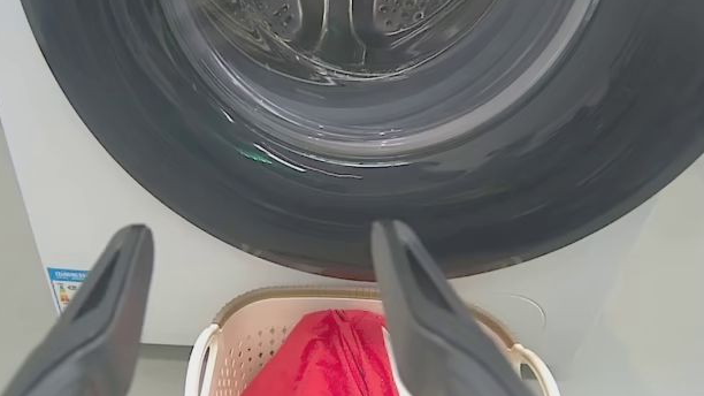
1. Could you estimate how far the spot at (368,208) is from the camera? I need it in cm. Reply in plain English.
Estimated at 47.2cm.
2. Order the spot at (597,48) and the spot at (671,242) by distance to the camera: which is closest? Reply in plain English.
The closer one is the spot at (597,48).
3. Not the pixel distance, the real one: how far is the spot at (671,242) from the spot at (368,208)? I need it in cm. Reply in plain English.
Around 81.0cm.
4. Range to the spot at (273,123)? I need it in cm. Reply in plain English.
Depth: 46.6cm.
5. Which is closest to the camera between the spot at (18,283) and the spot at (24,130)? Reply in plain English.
Looks like the spot at (24,130).
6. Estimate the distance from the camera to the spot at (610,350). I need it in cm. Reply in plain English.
Looks like 81.5cm.
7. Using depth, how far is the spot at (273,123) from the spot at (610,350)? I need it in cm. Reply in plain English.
They're about 59.8cm apart.
